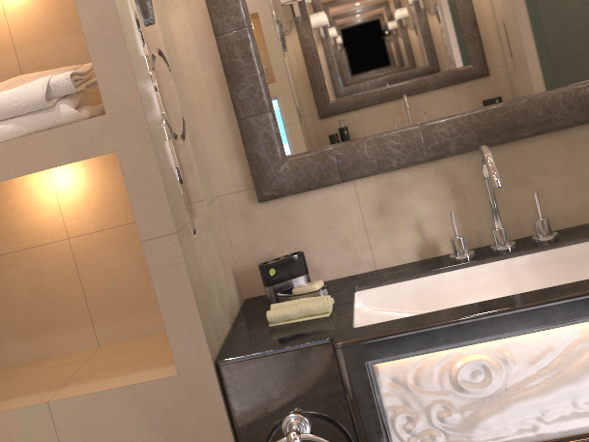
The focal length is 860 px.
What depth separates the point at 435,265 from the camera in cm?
214

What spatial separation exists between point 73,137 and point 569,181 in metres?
1.21

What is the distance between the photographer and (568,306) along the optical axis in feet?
5.50

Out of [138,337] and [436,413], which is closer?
[436,413]

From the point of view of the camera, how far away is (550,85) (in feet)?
6.94

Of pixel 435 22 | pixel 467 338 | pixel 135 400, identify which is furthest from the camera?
pixel 435 22

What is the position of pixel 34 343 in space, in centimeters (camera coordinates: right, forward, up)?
(-68, 223, -32)

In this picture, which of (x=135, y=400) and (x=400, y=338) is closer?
(x=400, y=338)

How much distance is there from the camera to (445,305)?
2100 mm

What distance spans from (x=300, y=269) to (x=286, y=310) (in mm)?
232

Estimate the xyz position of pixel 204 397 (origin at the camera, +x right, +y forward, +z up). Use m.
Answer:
(-0.19, 1.81, -0.37)

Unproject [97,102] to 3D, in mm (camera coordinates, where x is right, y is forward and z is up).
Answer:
(-493, 2101, 297)

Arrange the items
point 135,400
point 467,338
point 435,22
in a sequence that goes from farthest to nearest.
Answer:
point 435,22 → point 135,400 → point 467,338

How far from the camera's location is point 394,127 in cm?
216

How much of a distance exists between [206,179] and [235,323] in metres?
0.37

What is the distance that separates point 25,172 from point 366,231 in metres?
0.89

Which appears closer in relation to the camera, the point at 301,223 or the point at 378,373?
the point at 378,373

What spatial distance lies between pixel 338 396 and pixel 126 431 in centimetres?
46

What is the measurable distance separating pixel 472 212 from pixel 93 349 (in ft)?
3.37

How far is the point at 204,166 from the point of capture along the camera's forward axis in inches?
85.8

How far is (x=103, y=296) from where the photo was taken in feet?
7.18

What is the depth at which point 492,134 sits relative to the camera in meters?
2.13

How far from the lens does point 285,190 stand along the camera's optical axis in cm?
219
